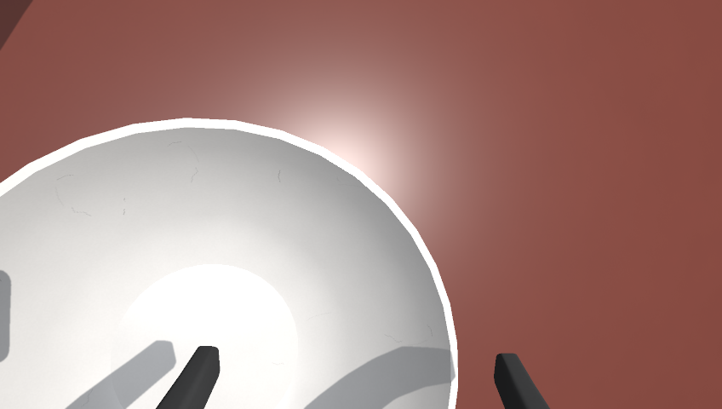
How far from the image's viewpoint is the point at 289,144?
166mm

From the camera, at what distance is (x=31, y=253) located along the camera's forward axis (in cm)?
16.1

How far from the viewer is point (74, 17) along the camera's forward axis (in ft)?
0.64

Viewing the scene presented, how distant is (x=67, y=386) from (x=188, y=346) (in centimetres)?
4.4

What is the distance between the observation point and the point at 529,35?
0.26 meters

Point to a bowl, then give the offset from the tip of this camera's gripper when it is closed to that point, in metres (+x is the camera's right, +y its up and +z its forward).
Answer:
[217, 271], offset (-0.059, 0.024, 0.046)

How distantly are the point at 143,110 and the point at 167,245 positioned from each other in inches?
2.26

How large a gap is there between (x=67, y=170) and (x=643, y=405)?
0.31 m

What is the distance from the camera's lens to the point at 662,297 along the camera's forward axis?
286mm

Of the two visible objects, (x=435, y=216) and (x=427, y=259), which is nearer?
(x=427, y=259)

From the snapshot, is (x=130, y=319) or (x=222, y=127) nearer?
(x=222, y=127)

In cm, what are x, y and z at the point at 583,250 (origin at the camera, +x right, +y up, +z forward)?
(12.4, -2.6, 26.9)

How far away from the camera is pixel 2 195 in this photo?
0.14 meters

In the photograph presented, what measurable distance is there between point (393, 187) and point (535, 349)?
11.7 cm

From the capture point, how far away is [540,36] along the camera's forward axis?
0.27 meters

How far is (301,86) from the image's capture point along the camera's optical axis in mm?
223

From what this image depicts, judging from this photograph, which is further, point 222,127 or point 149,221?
point 149,221

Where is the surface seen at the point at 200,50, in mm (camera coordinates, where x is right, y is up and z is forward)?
(-69, 67, 209)
